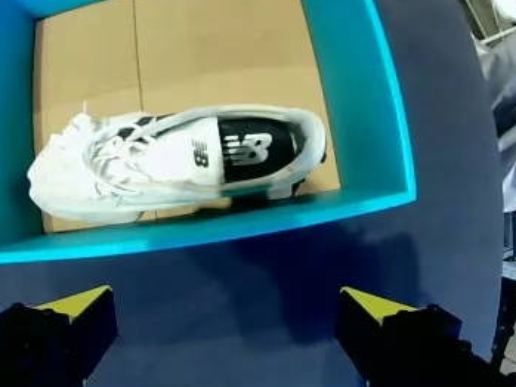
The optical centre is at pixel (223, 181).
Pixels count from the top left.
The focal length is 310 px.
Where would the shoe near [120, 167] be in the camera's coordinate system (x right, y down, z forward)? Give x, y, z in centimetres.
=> (-8.8, -1.0, 24.6)
